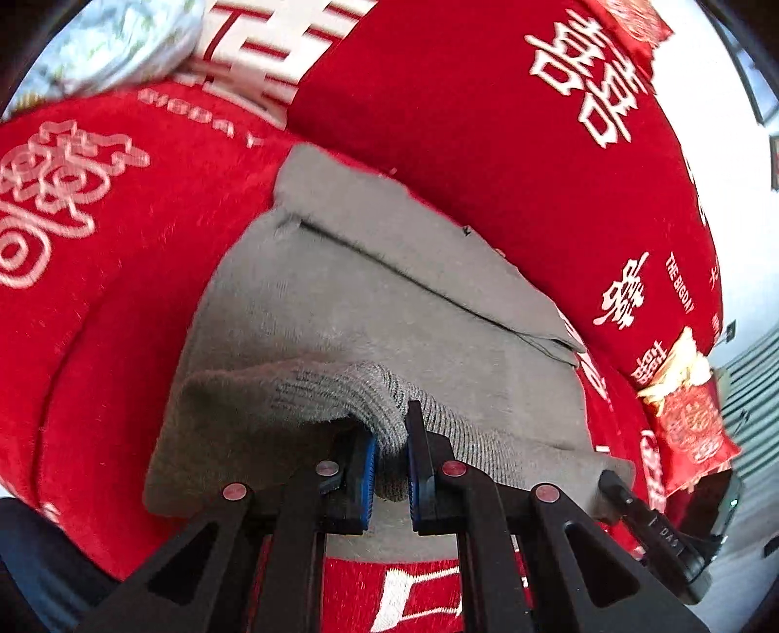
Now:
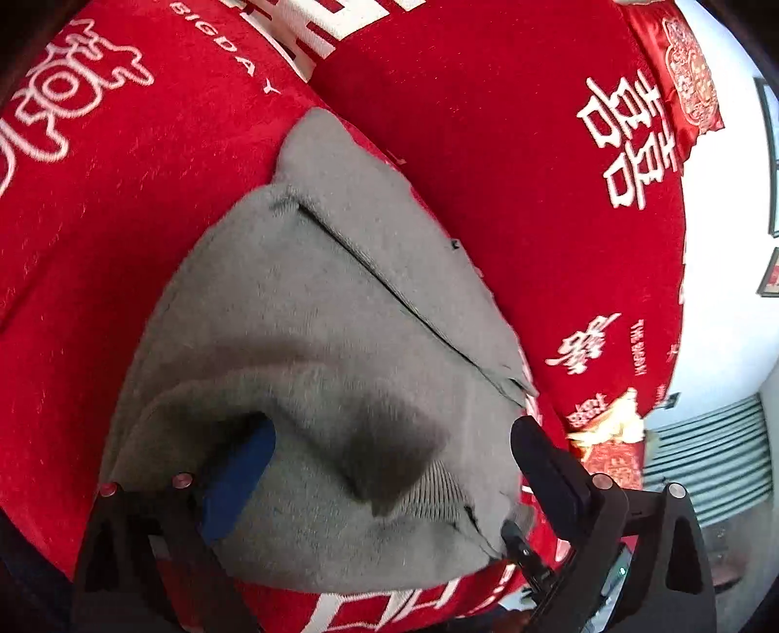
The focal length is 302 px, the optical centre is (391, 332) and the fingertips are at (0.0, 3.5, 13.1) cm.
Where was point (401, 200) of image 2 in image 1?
[400, 202]
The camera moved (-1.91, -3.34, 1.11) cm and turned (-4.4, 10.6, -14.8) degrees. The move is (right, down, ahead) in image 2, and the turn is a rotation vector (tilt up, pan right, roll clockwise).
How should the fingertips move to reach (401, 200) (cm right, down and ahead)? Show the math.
In image 1: (400, 202)
Lens distortion: small
Without the rotation = (400, 202) rotated by (4.4, -10.6, 14.8) degrees = (381, 173)
Disparity in y = 173 − 200 = -27 px
Pixels from centre = 173 − 332 = -159 px
Depth = (focal length × move down − pixels from centre × move ahead) ÷ disparity = (302 × (-3.34) − (-159) × 1.11) ÷ (-27) = (-1008.68 − (-176.49)) ÷ (-27) = -832.19 ÷ (-27) = 30.8 cm
Right of the camera ≈ 1.0 cm
Down from the camera ≈ -14.5 cm
From the fingertips = (right, down, depth) − fingertips = (1.0, -14.5, 30.8) − (0.0, 3.5, 13.1) = (1.0, -18.0, 17.7) cm
Would closing now pinch that exact spot? no
